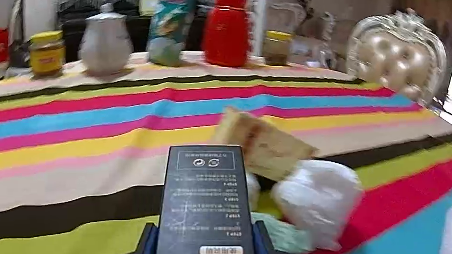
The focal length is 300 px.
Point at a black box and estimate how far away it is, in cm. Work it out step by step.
Position in the image: (205, 227)
Edges: (157, 236), (252, 236)
Span in the image = 252 − 157 = 95 px
Actual span ≈ 3.6 cm
Distance from the camera = focal length × actual span / span in the image = 300 × 3.6 / 95 = 11.4 cm
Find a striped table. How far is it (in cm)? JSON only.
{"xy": [15, 179], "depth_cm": 28.6}
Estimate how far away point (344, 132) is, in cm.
48.8
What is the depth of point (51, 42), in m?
0.60
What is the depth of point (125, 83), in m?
0.60
